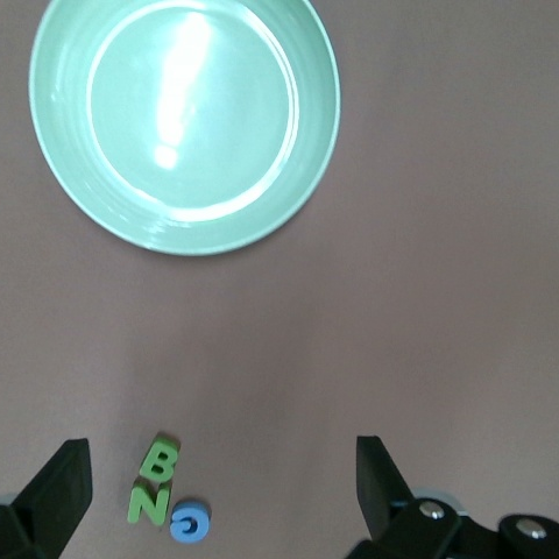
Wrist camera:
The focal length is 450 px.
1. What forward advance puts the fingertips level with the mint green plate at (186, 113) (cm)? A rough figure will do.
~17cm
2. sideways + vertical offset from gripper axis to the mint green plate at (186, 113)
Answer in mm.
left 33mm; up 158mm
